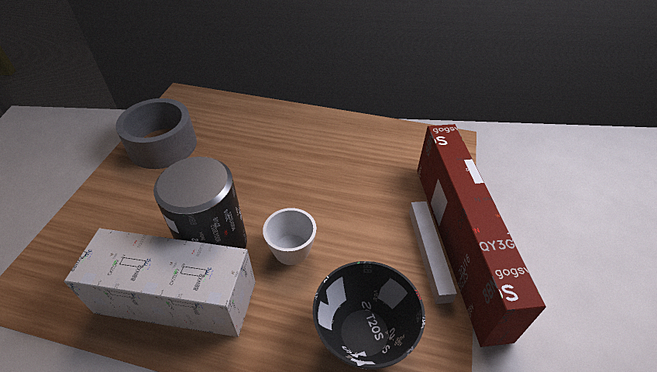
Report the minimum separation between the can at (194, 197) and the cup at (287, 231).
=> Approximately 2.3 centimetres.
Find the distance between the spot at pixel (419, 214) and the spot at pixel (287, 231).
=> Approximately 15.6 centimetres.
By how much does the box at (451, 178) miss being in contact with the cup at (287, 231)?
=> Approximately 14.6 centimetres.
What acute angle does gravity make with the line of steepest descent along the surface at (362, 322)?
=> Approximately 90 deg.
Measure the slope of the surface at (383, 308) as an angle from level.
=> Approximately 54 deg.
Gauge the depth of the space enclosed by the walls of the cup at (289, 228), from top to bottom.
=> Approximately 3.6 centimetres.
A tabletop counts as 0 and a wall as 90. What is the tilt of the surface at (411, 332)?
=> Approximately 66 deg.
